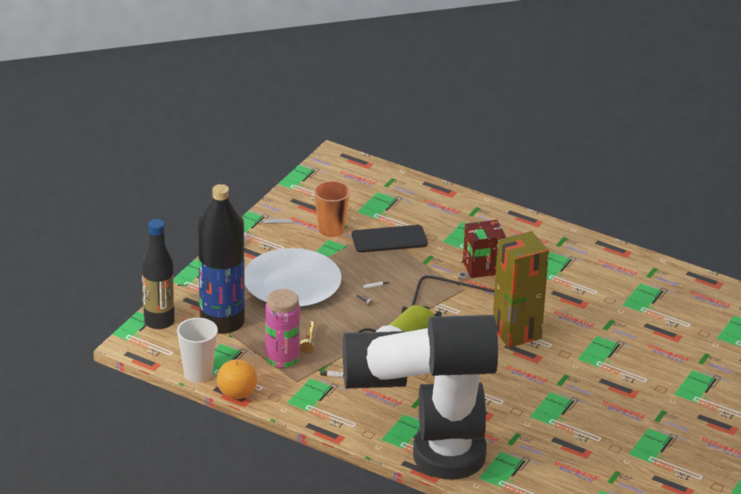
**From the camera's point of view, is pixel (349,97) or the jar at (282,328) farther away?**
Pixel (349,97)

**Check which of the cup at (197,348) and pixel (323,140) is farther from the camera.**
Pixel (323,140)

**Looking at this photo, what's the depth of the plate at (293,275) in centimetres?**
Around 487 cm

